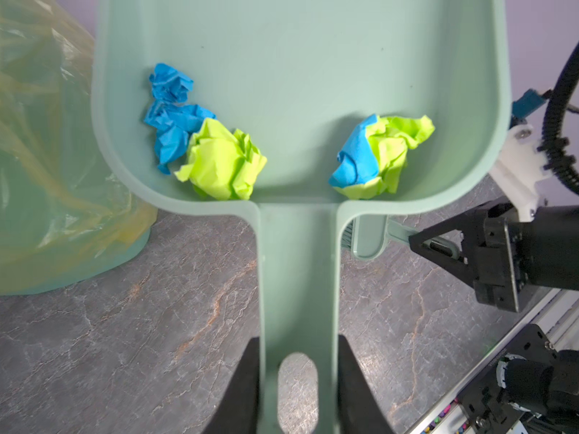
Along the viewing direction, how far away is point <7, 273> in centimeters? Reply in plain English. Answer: It's about 16.6 cm away.
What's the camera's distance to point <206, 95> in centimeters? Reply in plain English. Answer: It's roughly 11.3 cm from the lens.
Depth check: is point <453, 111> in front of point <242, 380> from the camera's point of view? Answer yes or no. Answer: No.
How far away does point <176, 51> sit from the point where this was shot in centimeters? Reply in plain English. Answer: 11.2 cm from the camera.
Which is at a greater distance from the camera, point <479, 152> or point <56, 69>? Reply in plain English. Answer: Point <56, 69> is further.
